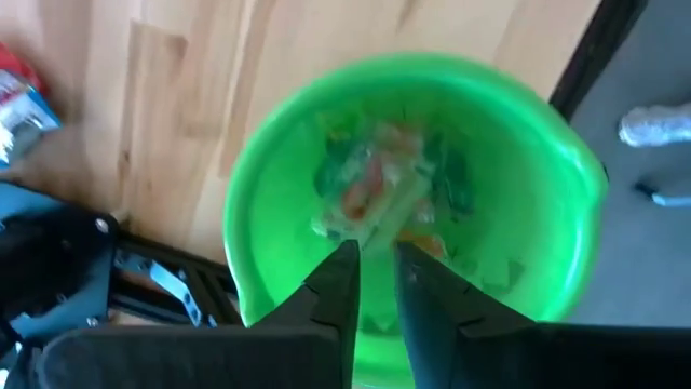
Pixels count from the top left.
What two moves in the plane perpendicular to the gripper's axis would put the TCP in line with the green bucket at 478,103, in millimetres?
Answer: Shift 49 mm right and 42 mm up.
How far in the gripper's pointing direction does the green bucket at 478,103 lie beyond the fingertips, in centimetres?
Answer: Something like 6.6 cm.
